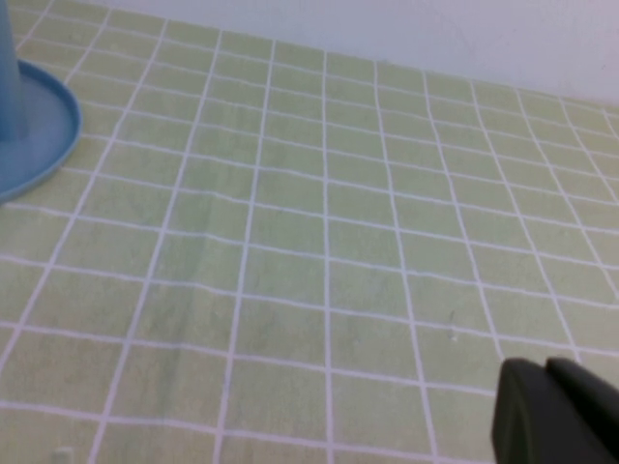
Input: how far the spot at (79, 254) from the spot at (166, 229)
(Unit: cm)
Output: 5.1 centimeters
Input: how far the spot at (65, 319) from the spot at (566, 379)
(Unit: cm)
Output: 24.6 centimeters
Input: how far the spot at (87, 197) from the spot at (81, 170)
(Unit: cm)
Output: 2.6 centimeters
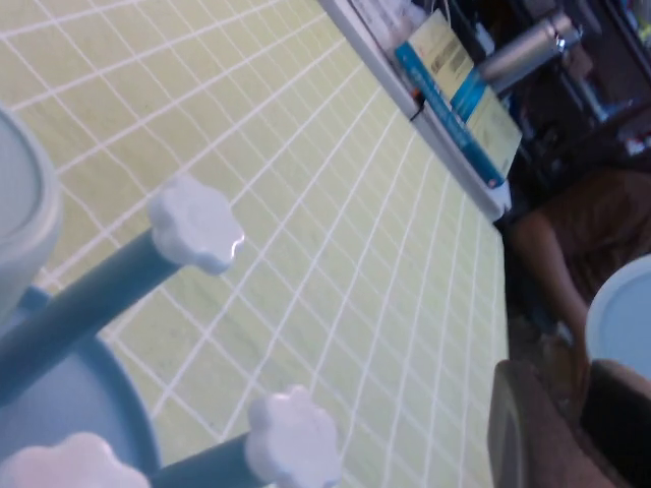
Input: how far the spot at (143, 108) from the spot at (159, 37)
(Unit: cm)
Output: 8.4 centimeters
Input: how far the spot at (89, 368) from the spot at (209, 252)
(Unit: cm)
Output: 13.7 centimeters
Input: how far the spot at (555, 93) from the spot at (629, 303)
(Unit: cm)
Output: 216.0 centimeters
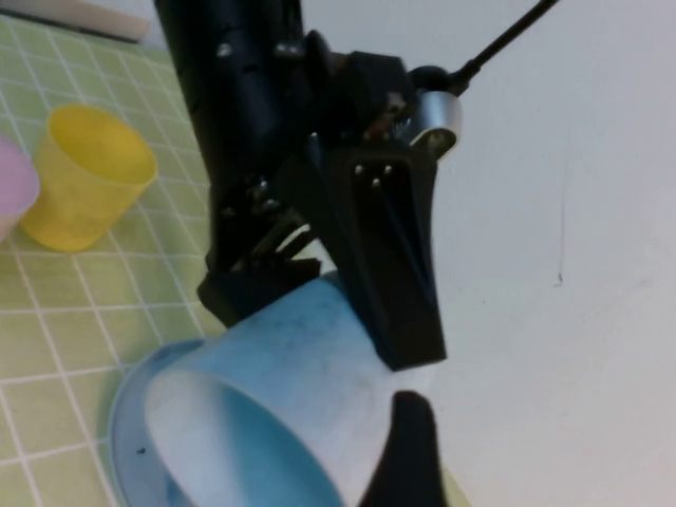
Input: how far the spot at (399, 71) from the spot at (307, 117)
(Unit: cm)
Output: 3.4 centimeters
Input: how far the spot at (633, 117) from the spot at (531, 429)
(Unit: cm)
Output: 26.7 centimeters
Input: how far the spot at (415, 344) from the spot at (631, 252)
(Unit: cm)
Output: 35.7 centimeters
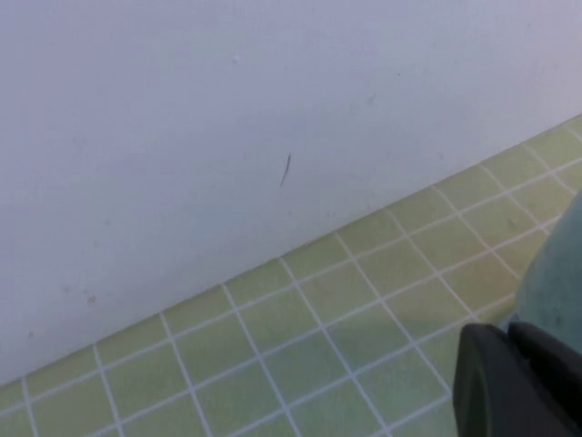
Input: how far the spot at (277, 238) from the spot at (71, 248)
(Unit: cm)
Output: 16.5 centimeters
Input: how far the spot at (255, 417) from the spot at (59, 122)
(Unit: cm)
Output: 23.9 centimeters
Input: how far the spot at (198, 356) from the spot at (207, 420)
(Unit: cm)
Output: 5.2 centimeters
